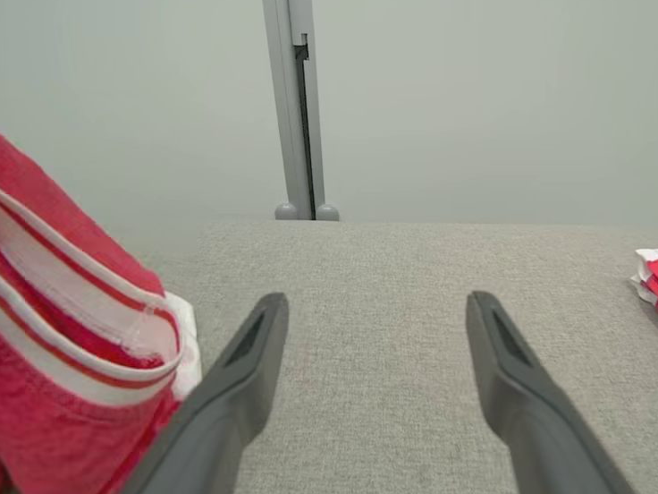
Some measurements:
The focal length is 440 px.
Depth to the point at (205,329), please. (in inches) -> roughly 11.0in
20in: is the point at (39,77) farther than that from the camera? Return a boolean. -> true
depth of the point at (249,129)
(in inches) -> roughly 29.7in
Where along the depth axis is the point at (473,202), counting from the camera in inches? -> roughly 29.9in
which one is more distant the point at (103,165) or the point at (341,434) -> the point at (103,165)
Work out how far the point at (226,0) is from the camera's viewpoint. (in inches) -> roughly 26.2in
